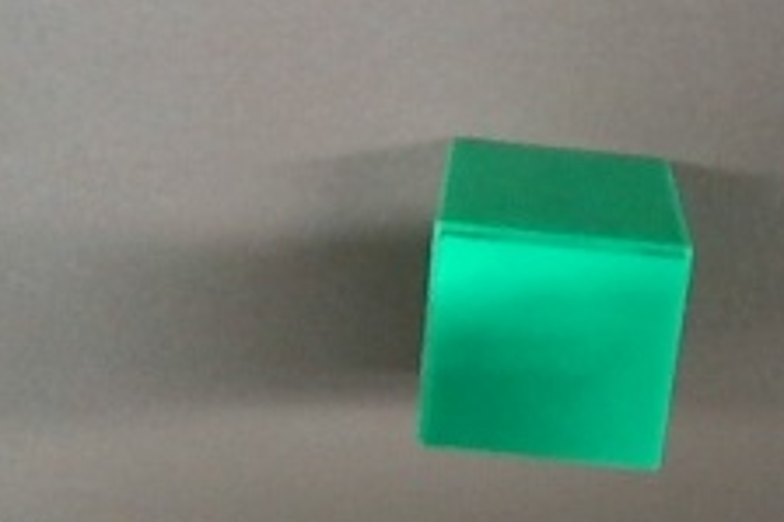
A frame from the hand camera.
**Question:** How much is the width of the green cube?
**Answer:** 3.5 cm

